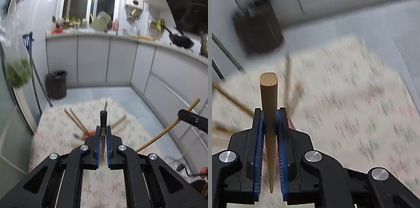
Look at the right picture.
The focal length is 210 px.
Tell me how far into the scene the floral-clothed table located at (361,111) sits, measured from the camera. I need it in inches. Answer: 19.4 inches or so.
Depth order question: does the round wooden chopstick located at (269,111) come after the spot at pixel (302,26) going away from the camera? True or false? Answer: false
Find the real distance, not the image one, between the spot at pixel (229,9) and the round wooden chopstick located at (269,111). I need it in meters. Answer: It's about 1.283 meters.
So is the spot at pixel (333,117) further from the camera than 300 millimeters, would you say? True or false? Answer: true
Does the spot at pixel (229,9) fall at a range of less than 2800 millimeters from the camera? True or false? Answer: true
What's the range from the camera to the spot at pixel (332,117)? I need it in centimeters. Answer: Somewhere near 50.8 centimeters.
